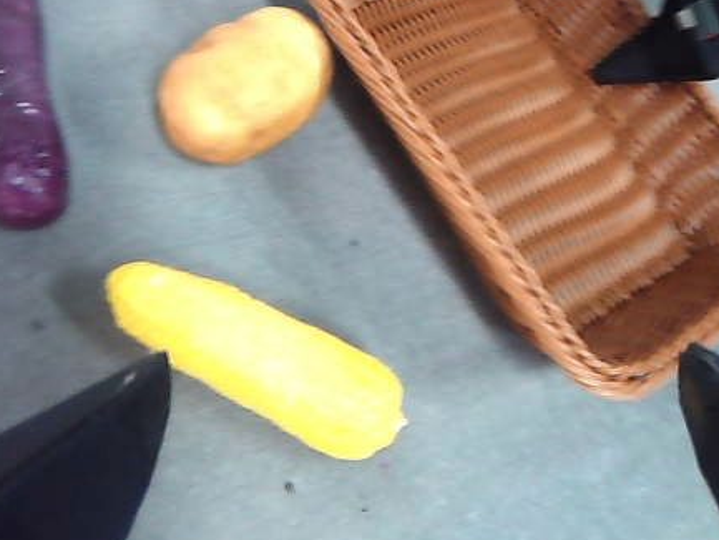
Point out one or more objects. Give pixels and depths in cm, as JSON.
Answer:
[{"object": "eggplant", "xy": [12, 85], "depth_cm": 33.5}, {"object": "potato", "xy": [243, 82], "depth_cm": 34.9}, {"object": "corn", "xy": [256, 359], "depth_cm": 31.5}, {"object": "basket", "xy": [548, 120], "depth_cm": 45.9}]

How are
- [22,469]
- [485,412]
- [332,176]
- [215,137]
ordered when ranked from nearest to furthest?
[22,469] → [215,137] → [485,412] → [332,176]

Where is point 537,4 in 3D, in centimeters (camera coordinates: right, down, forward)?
(12.0, -18.1, 49.4)

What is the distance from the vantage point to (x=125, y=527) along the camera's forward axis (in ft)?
0.344

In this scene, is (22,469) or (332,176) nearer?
(22,469)

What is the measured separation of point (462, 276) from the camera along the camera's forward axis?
0.405 meters

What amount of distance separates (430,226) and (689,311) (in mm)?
141

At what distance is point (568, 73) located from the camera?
0.481m

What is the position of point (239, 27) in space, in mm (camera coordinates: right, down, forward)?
(-57, -117, 363)

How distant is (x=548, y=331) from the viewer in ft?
1.089

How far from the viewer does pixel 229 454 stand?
0.336 metres

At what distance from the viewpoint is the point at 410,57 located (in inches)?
17.74

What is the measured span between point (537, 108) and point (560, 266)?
0.110 metres

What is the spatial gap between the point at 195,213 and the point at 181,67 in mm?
71

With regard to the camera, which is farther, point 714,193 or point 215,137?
point 714,193

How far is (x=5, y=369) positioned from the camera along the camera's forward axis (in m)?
0.326

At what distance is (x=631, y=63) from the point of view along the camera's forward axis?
42.6 cm

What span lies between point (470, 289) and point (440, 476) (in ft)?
0.325
